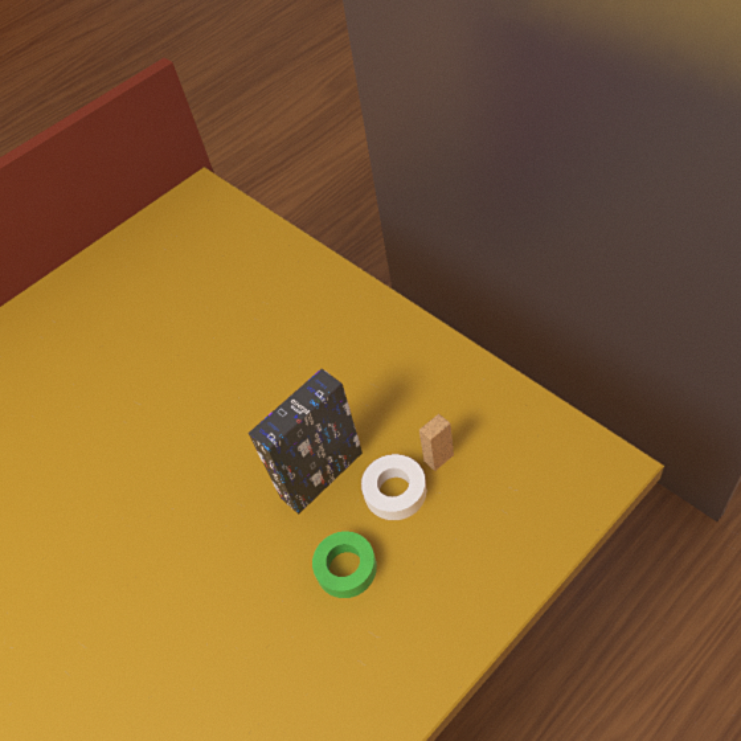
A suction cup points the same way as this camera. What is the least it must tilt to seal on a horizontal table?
37 degrees
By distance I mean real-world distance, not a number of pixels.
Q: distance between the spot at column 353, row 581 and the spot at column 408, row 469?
4.8 inches
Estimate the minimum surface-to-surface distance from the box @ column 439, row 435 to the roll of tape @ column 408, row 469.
0.5 inches
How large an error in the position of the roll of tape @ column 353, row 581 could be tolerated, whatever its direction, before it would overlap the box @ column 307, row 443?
1.9 inches
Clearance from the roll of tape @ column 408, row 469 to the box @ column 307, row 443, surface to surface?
1.0 inches
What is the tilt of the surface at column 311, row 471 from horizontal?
90 degrees
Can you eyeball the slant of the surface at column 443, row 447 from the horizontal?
90 degrees
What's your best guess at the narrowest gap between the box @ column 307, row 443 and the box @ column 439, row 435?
2.5 inches
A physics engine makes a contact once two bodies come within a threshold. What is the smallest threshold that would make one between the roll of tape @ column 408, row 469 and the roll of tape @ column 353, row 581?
1.2 inches
